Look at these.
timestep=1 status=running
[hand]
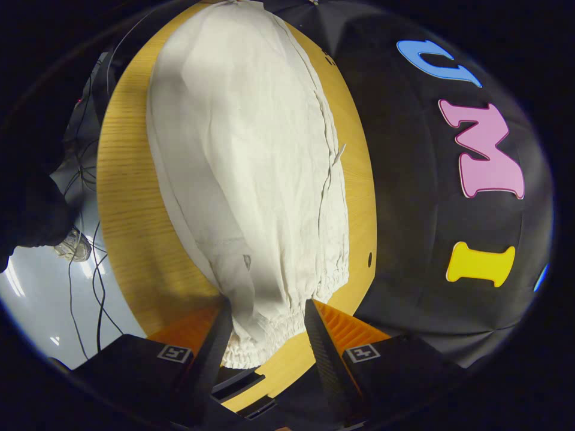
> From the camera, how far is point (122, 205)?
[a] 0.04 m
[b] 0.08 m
[b]
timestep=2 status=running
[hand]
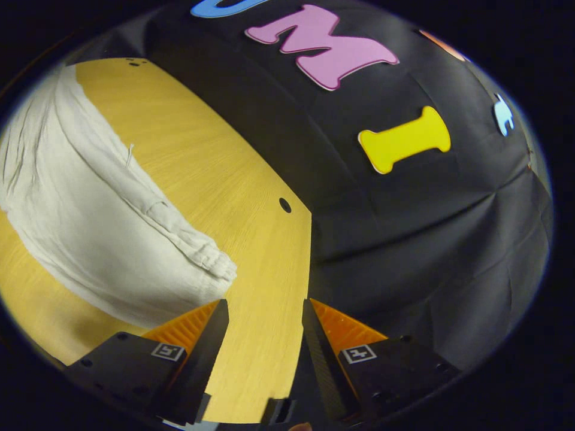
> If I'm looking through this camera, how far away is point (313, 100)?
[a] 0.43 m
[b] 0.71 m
[a]
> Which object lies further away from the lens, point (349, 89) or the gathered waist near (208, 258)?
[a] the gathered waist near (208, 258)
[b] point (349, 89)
[b]
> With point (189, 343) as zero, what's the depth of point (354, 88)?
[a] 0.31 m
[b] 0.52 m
[a]
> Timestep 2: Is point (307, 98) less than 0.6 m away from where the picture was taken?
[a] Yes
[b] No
[a]
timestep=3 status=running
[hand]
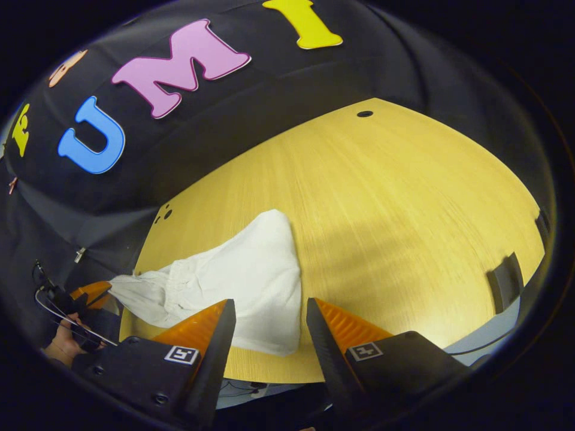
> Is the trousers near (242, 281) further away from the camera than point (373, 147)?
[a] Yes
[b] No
[b]
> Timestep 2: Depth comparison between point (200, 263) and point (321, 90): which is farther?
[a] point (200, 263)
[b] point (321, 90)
[b]
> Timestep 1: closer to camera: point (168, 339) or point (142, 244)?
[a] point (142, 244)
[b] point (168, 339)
[b]
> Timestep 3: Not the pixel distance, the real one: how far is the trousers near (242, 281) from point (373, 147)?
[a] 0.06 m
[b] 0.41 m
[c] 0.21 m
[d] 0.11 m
[b]
